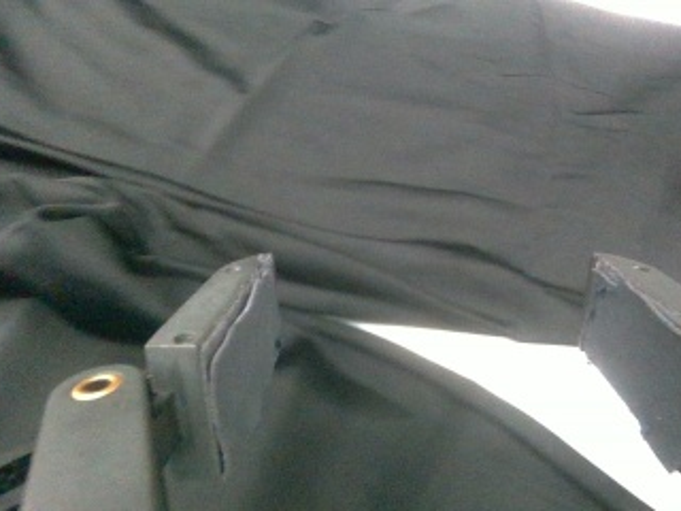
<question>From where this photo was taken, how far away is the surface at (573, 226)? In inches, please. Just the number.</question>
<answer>6.7</answer>
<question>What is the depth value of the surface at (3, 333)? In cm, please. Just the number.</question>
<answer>14.3</answer>
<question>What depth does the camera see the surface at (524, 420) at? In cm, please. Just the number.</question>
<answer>13.4</answer>
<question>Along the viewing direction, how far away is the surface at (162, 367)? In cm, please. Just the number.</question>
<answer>6.7</answer>
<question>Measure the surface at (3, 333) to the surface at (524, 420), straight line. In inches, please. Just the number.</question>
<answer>6.1</answer>
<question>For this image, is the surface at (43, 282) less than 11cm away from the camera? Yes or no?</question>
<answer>No</answer>
